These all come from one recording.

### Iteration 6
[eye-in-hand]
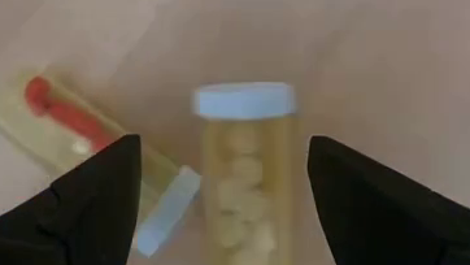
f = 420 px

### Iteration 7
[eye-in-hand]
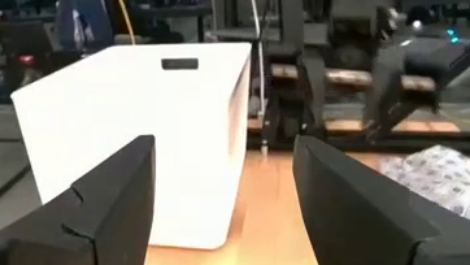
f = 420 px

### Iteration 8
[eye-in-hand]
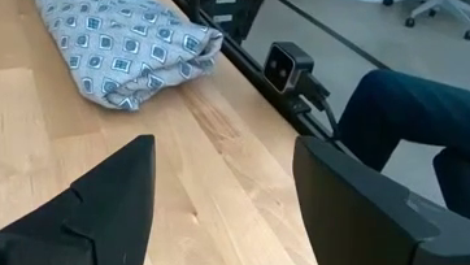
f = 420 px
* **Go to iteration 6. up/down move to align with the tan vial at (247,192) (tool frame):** down by 3.0 cm
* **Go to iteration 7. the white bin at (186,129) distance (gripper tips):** 38.5 cm
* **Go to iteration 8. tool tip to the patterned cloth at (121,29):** 36.7 cm
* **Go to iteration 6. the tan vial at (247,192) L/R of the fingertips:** right
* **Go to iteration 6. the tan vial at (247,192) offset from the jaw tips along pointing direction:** 2.5 cm
